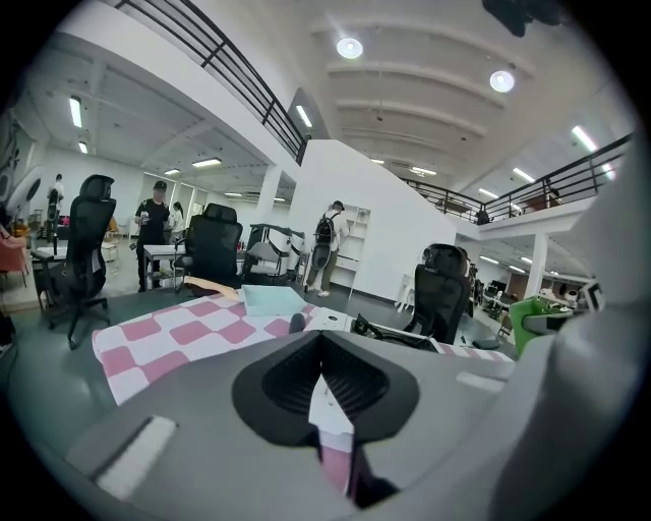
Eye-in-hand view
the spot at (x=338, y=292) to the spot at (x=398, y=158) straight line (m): 7.10
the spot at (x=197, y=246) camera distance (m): 1.20
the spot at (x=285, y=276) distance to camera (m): 2.84
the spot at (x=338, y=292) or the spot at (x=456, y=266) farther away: spot at (x=338, y=292)
